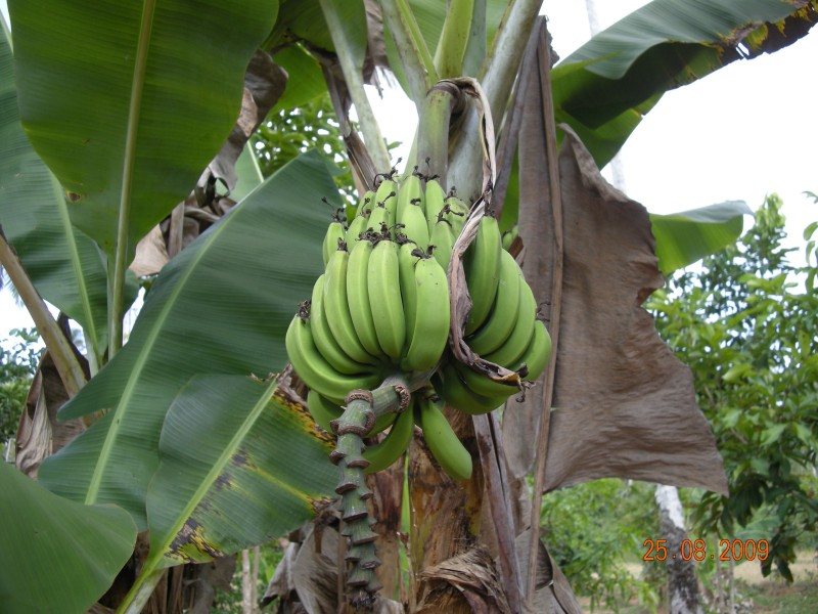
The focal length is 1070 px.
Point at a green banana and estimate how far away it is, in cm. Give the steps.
Position in the image: (387, 298)
Endpoints: (380, 240), (393, 359)
Size in pixels = √((393 - 380)² + (359 - 240)²) = 120 px
Physical size ≈ 15.1 cm
Depth = focal length · physical size / size in pixels = 1070 · 15.1 / 120 = 134.6 cm
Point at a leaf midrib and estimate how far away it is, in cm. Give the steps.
Position in the image: (211, 475)
Endpoints: (147, 567), (276, 383)
Size in pixels = √((276 - 147)² + (567 - 383)²) = 225 px
Physical size ≈ 37.7 cm
Depth = focal length · physical size / size in pixels = 1070 · 37.7 / 225 = 179.3 cm
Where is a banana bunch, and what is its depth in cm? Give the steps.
Position in the image: (412, 316)
Endpoints: (394, 461), (415, 169)
Size in pixels = √((415 - 394)² + (461 - 169)²) = 293 px
Physical size ≈ 39.0 cm
Depth = focal length · physical size / size in pixels = 1070 · 39.0 / 293 = 142.4 cm
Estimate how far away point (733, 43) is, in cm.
216.7
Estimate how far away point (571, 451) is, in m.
1.936
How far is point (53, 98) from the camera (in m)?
1.870
